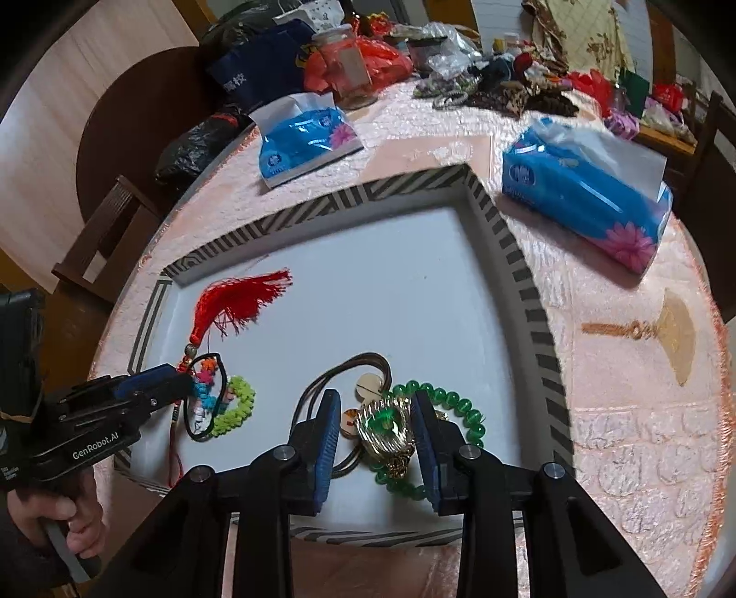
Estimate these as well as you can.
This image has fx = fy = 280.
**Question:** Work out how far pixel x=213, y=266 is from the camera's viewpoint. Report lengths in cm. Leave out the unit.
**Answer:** 26.2

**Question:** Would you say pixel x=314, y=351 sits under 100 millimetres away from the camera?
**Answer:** no

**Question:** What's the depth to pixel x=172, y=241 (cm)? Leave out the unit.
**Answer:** 37.4

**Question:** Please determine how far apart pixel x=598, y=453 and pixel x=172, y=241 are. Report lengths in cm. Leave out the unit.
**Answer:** 56.8

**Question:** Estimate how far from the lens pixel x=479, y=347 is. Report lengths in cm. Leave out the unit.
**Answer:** 15.2

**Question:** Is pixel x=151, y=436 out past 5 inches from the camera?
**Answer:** yes

